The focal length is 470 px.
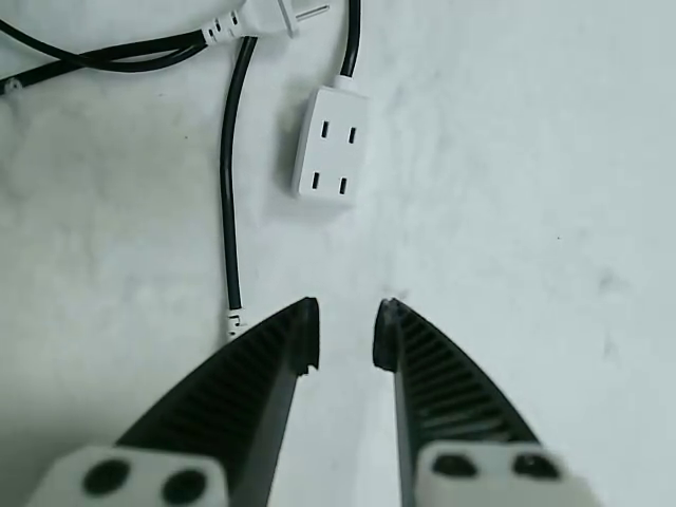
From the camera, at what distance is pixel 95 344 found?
0.701 ft

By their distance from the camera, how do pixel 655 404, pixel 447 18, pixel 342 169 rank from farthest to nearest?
pixel 655 404, pixel 447 18, pixel 342 169

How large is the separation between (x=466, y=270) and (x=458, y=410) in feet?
0.496

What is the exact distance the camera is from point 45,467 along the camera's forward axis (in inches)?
8.47

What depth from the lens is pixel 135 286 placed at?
0.701 ft

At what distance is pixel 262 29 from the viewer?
19.9 cm

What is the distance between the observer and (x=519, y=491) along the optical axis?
0.072 m

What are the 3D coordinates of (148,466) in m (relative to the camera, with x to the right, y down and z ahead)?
(-0.031, 0.033, 0.075)

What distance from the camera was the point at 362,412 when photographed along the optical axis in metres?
0.235

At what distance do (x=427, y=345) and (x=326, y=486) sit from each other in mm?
155

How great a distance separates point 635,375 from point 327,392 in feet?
0.542

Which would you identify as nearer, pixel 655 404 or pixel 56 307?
pixel 56 307

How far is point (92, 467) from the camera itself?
7.4cm

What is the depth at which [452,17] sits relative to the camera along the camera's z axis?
0.223 metres

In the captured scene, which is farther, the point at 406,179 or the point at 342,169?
the point at 406,179

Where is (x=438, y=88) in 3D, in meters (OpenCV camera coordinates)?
(0.043, -0.078, 0.226)

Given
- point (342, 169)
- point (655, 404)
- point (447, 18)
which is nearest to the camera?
point (342, 169)

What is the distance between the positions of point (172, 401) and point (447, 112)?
0.183 meters

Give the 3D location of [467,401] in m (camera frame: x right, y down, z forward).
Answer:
(0.023, 0.029, 0.094)

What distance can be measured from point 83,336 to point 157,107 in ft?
0.349

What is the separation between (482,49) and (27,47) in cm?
20.0

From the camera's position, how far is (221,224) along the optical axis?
0.711 ft

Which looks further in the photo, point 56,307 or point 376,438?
point 376,438
